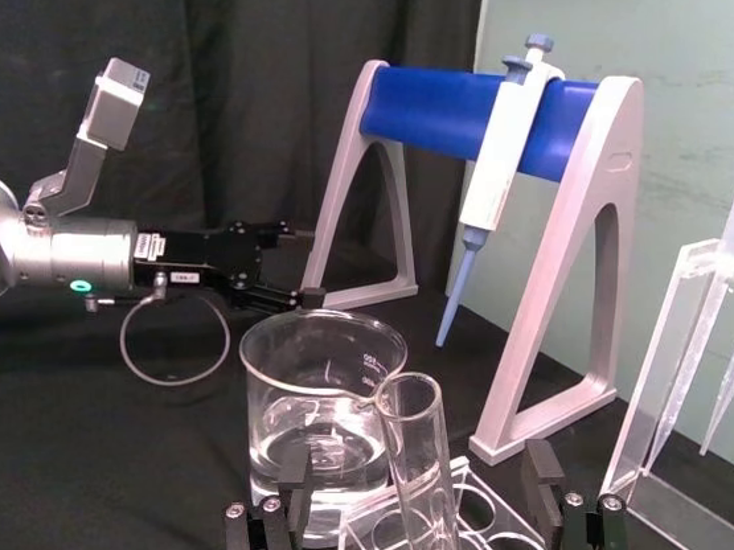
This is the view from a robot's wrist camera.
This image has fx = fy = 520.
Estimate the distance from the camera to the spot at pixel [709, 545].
About 32.0 cm from the camera.

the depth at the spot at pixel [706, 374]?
I'd say 68.8 cm.

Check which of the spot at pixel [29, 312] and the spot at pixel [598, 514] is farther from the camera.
the spot at pixel [29, 312]

